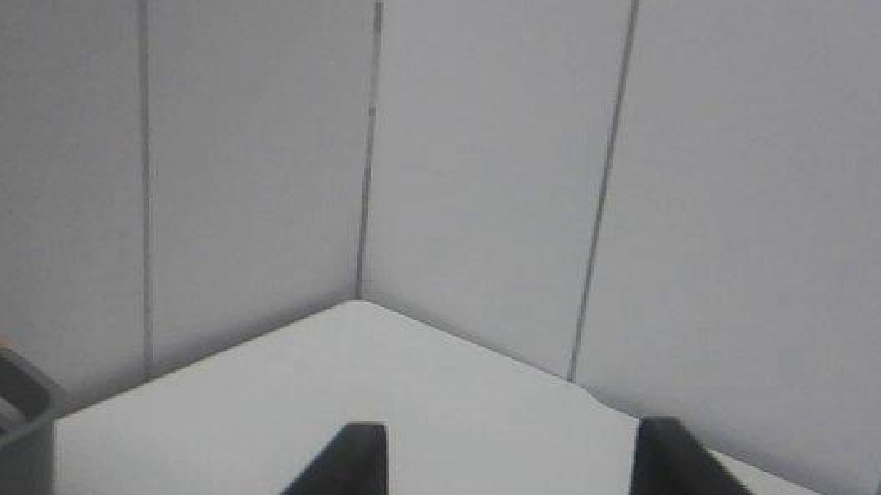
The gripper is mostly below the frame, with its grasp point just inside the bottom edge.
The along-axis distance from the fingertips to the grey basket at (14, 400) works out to 307 mm.
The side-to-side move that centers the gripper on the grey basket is 262 mm to the left.
